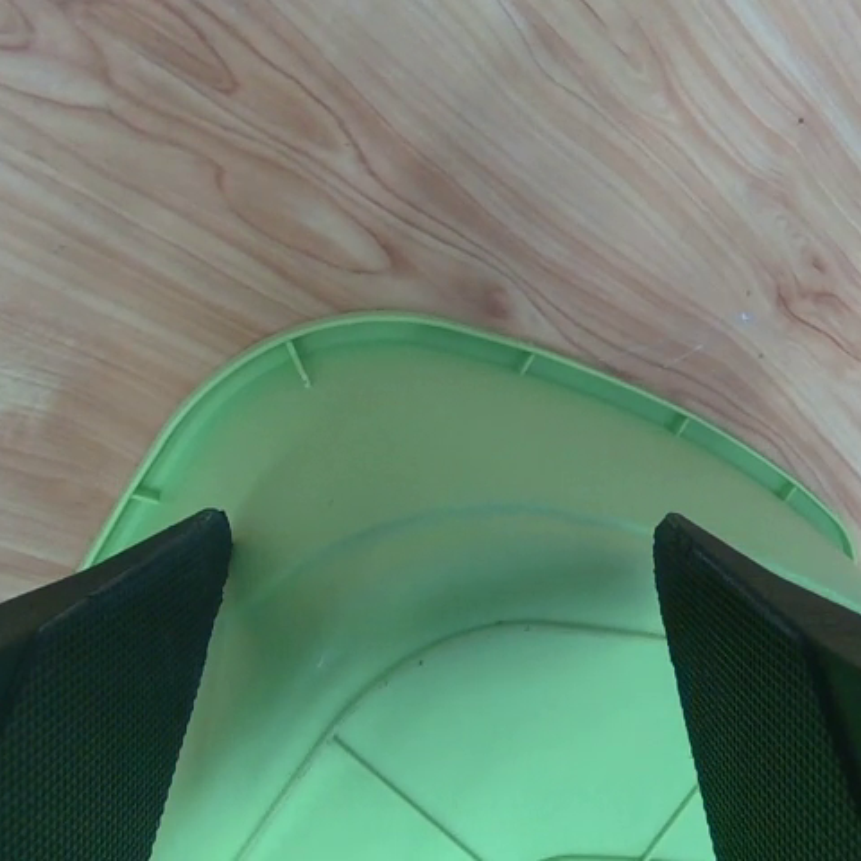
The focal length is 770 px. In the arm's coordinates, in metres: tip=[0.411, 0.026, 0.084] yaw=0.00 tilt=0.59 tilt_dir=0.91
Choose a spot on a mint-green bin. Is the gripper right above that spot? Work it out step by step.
Mint-green bin: pixel (436, 718)
Where the gripper would land: (358, 411)
Offset right in the image ~ -0.006 m, ignoring height (the point only appears right of the landing spot because of the viewpoint)
Offset up in the image ~ -0.032 m
Image right, in the arm's axes = (cos(yaw), sin(yaw)) = (cos(0.00), sin(0.00)) = (1.000, 0.000)
Image up, in the arm's axes = (-sin(yaw), cos(yaw)) = (0.000, 1.000)
Move = offset right * image right + offset up * image up = -0.006 * (1.000, 0.000) + (-0.032) * (0.000, 1.000) = (-0.006, -0.032) m
Goal = tip + move = (0.411, 0.026) + (-0.006, -0.032) = (0.405, -0.006) m
Distance to move = sqrt((-0.006)**2 + (-0.032)**2) = 0.033 m
Lined up (within 0.02 m)? 0.033 >= 0.02, so no
